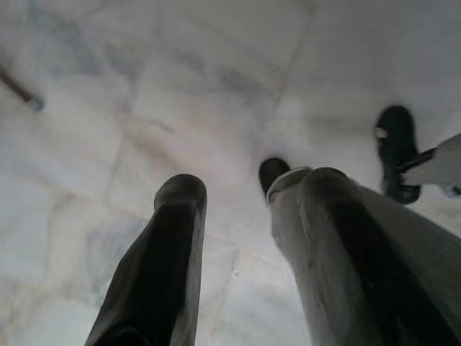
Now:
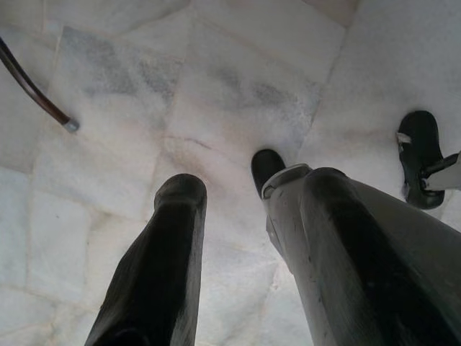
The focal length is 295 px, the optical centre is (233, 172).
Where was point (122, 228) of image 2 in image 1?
[84, 210]
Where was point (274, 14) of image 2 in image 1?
[239, 0]
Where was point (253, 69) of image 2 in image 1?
[218, 54]
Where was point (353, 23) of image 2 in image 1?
[316, 12]
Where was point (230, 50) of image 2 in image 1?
[195, 34]
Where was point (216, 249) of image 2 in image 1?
hidden
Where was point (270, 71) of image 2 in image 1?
[234, 57]
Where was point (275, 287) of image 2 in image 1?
[236, 274]
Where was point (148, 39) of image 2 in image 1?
[115, 21]
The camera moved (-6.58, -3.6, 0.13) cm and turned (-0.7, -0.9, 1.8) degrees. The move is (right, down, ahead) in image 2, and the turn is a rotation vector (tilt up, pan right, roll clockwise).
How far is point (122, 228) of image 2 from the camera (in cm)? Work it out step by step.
Same point in image 1: (84, 210)
Lens distortion: small
Without the rotation = (84, 210) rotated by (0.7, 0.9, -1.8) degrees = (91, 211)
Parallax in x = 91 - 122 = -31 px
Pixels from centre = 91 - 233 = -142 px
Depth = (focal length * move right - pixels from centre * move ahead) / parallax = (295 * (-6.58) - (-142) * 0.13) / (-31) = (-1941.1 - (-18.46)) / (-31) = -1922.64 / (-31) = 62.0 cm
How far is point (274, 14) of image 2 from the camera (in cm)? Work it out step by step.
Same point in image 1: (239, 0)
Lens distortion: small
Without the rotation = (239, 0) rotated by (0.7, 0.9, -1.8) degrees = (238, -5)
Parallax in x = 238 - 274 = -36 px
Pixels from centre = 238 - 233 = 5 px
Depth = (focal length * move right - pixels from centre * move ahead) / parallax = (295 * (-6.58) - 5 * 0.13) / (-36) = (-1941.1 - 0.65) / (-36) = -1941.75 / (-36) = 53.9 cm
